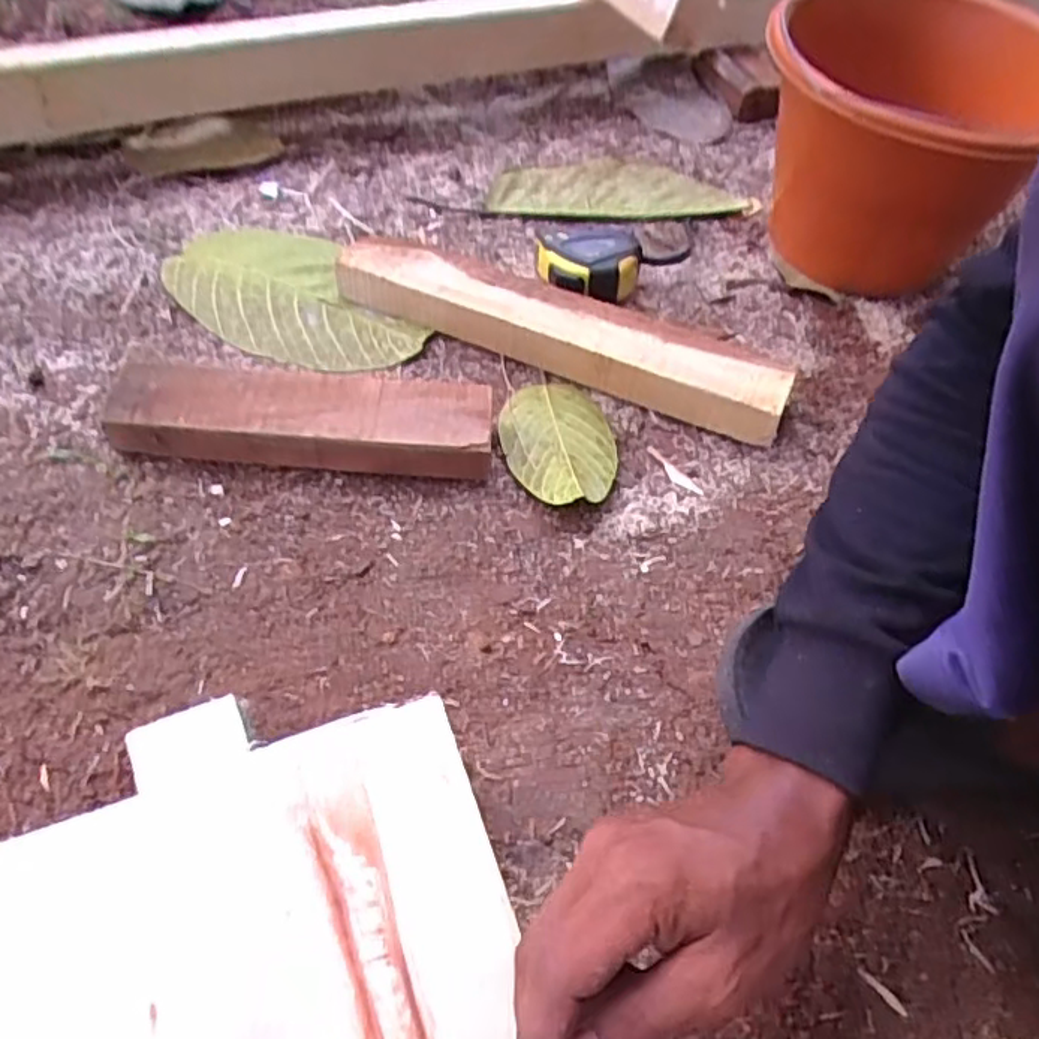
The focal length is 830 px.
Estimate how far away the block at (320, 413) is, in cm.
56.9
